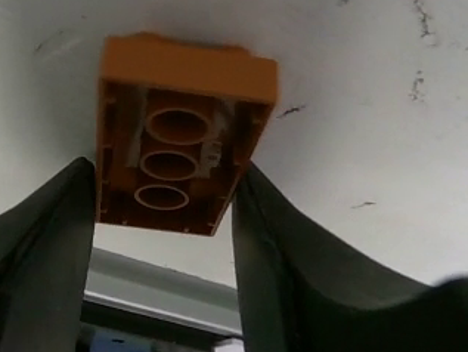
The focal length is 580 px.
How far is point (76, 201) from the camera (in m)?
0.120
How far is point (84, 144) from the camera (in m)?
0.142
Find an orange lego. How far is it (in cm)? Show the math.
Position in the image: (185, 110)
Edge pixels: (100, 125), (254, 143)
Size in the image = sqrt((254 - 100)^2 + (143 - 125)^2) = 155 px
Actual size: about 3.1 cm
Depth = focal length * actual size / size in the image = 580 * 3.1 / 155 = 11.6 cm
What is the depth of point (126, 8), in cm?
10.3
